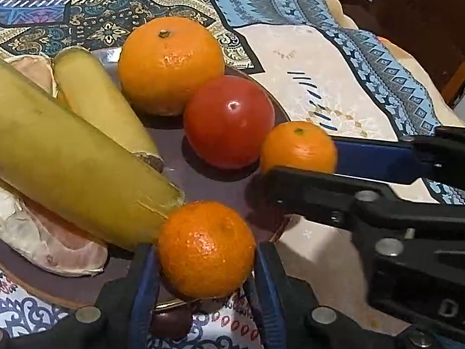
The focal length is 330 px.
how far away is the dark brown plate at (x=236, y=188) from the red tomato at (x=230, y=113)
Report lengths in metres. 0.043
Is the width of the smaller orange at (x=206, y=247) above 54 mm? no
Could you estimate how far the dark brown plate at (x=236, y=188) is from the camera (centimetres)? 18.1
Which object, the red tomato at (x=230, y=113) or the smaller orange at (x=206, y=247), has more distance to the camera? red tomato
